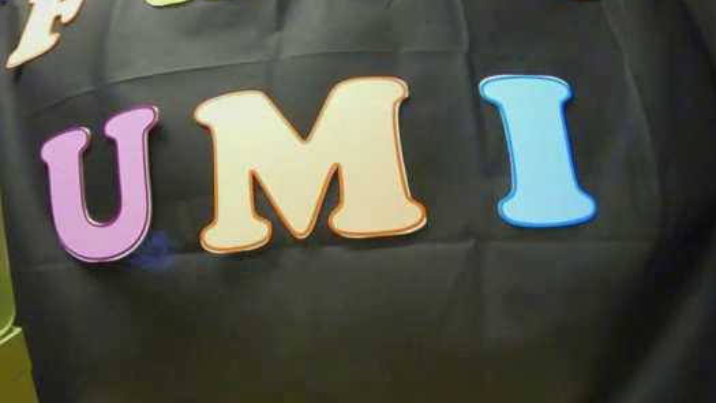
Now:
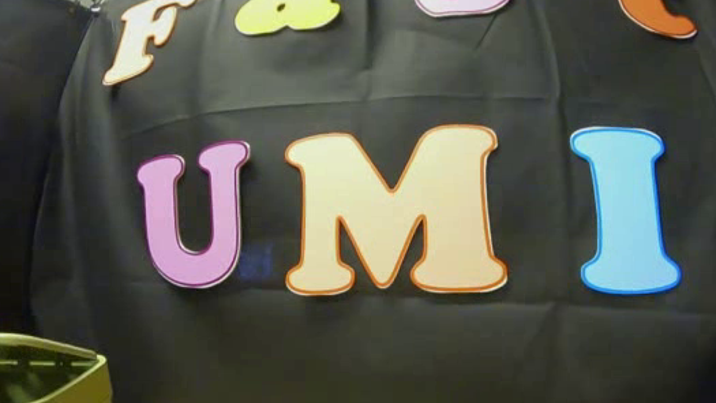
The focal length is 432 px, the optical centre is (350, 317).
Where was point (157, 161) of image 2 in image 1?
[62, 136]
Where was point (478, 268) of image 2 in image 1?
[396, 211]
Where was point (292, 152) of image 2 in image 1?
[201, 112]
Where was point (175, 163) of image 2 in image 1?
[80, 135]
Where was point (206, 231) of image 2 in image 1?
[114, 200]
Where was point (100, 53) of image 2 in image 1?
[5, 37]
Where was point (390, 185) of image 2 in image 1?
[303, 136]
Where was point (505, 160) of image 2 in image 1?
[416, 108]
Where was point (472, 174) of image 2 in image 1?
[385, 122]
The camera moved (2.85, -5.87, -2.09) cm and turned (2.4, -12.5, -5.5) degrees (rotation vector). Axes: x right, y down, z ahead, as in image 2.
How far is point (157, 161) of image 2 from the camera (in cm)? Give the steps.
In image 1: (62, 136)
Lens distortion: too large to triangulate
Estimated depth ≈ 81.6 cm
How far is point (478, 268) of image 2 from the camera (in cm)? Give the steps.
In image 1: (396, 211)
Lens distortion: too large to triangulate
Estimated depth ≈ 65.7 cm
